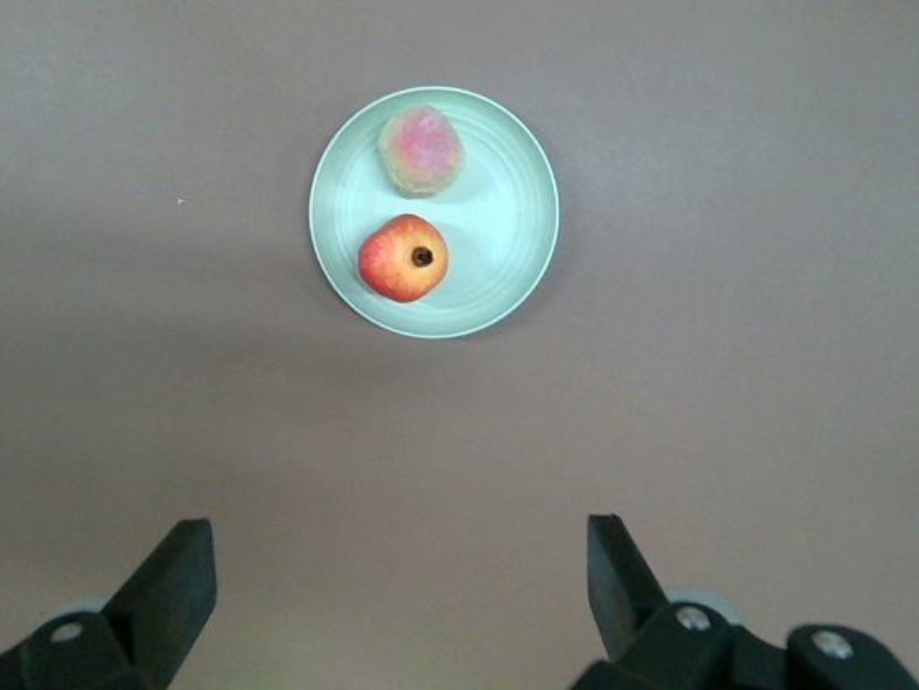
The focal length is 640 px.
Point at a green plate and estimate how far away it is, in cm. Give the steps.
Pixel: (495, 215)
Edges: (434, 87), (434, 338)
Apparent size = 338 − 87 = 251 px
Real size ≈ 22.8 cm
Distance = focal length × real size ÷ apparent size = 640 × 22.8 ÷ 251 = 58.1 cm
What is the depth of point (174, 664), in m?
0.13
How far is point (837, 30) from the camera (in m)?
0.56
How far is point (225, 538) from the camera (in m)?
0.64
